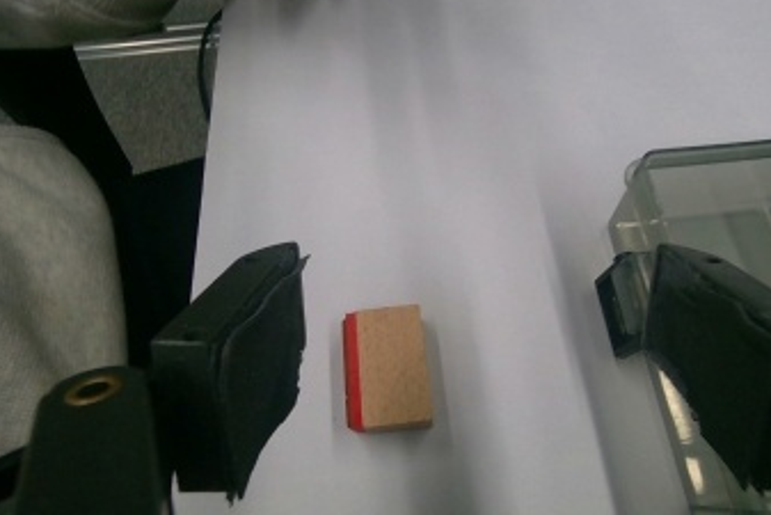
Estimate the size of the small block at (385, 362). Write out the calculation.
Real size ~ 3.5 cm
Edge pixels: (380, 307), (391, 428)
Size in the image = sqrt((391 - 380)**2 + (428 - 307)**2) = 121 px
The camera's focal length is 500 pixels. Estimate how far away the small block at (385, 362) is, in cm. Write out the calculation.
Distance from the camera = focal length * real size / size in the image = 500 * 3.5 / 121 = 14.5 cm
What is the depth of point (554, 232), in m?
0.182
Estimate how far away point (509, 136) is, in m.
0.202
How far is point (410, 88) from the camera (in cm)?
21.5
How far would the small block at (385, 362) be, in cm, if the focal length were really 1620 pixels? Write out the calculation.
Distance from the camera = focal length * real size / size in the image = 1620 * 3.5 / 121 = 46.9 cm
